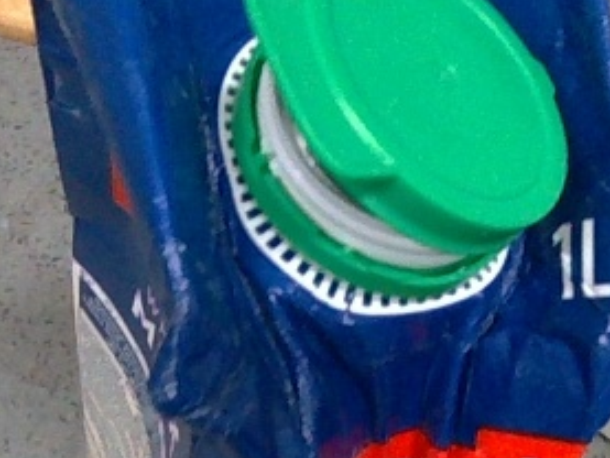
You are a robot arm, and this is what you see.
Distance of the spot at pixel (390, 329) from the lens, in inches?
3 in from the camera.
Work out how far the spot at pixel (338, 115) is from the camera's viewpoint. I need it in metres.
Roughly 0.07 m from the viewpoint.
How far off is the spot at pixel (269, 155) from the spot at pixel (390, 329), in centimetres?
I get 2 cm.
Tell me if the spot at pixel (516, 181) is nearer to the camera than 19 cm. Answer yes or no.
yes
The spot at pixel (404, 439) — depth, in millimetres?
97 mm from the camera.
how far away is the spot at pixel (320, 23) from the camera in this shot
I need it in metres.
About 0.07 m from the camera.
